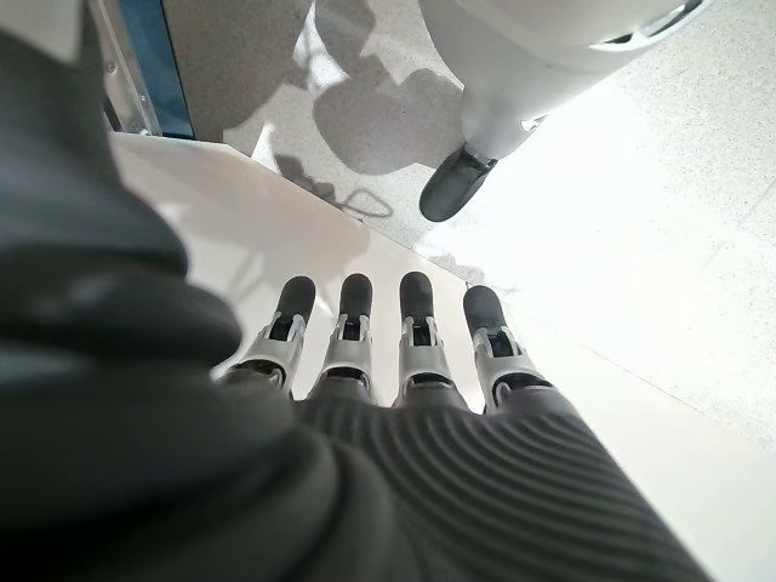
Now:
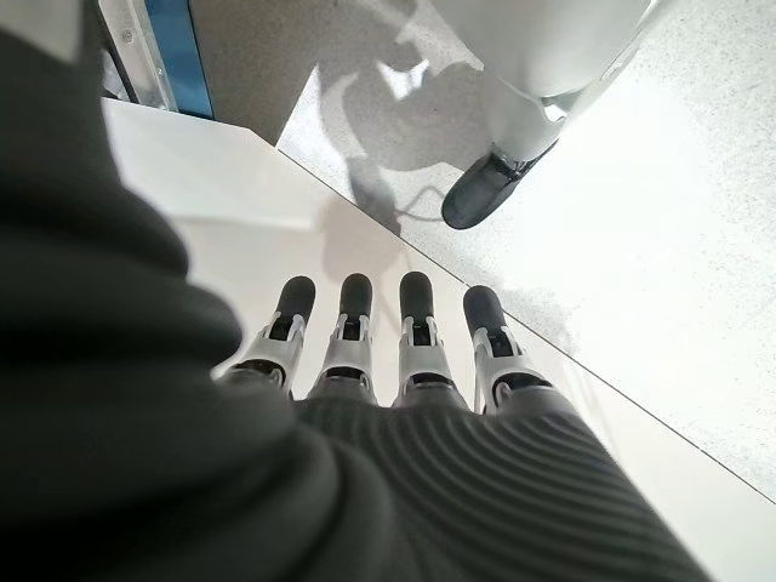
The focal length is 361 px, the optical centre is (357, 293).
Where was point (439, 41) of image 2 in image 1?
[401, 48]
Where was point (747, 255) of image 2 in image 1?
[688, 219]
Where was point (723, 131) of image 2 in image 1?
[659, 113]
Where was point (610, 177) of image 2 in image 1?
[566, 163]
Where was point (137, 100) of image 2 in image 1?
[121, 128]
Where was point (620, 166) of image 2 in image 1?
[573, 152]
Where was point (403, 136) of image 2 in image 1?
[376, 139]
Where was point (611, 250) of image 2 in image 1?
[573, 227]
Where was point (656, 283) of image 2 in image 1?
[614, 252]
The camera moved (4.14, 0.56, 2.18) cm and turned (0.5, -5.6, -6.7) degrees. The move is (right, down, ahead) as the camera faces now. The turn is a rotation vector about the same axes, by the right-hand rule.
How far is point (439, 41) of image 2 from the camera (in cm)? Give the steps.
Match in image 1: (401, 48)
Lens distortion: small
Without the rotation = (401, 48) rotated by (-0.5, 5.6, 6.7) degrees = (466, 57)
Disparity in x = 466 − 439 = 27 px
Pixels from centre = 466 − 357 = 109 px
Depth = (focal length × move right − pixels from centre × move ahead) / disparity = (361 × 4.14 − 109 × 2.18) / 27 = (1494.54 − 237.62) / 27 = 1256.92 / 27 = 46.6 cm
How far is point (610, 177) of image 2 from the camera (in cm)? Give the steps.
Match in image 1: (566, 163)
Lens distortion: small
Without the rotation = (566, 163) rotated by (-0.5, 5.6, 6.7) degrees = (630, 187)
Disparity in x = 630 − 610 = 20 px
Pixels from centre = 630 − 357 = 273 px
Depth = (focal length × move right − pixels from centre × move ahead) / disparity = (361 × 4.14 − 273 × 2.18) / 20 = (1494.54 − 595.14) / 20 = 899.4 / 20 = 45.0 cm
